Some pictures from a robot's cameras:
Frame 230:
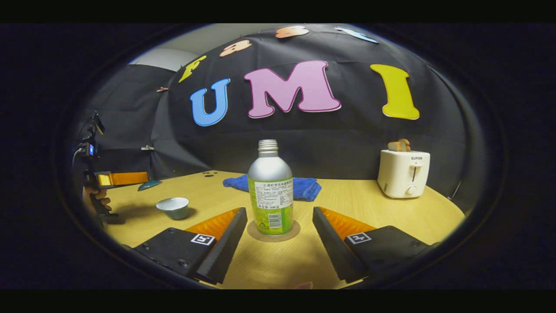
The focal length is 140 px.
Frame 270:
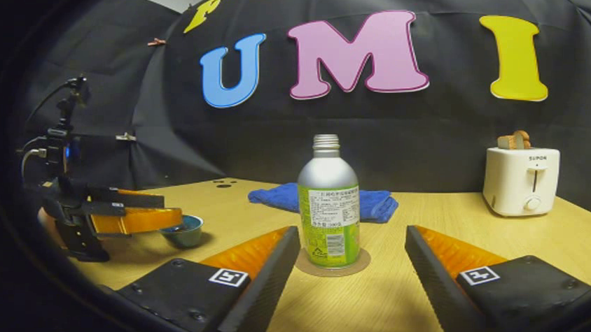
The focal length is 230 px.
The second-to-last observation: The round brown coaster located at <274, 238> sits 21.5 centimeters from the camera.
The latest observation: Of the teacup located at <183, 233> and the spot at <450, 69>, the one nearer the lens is the teacup located at <183, 233>.
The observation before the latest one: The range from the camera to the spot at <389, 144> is 35.9 centimeters.
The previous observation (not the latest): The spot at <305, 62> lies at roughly 40.7 centimeters from the camera.
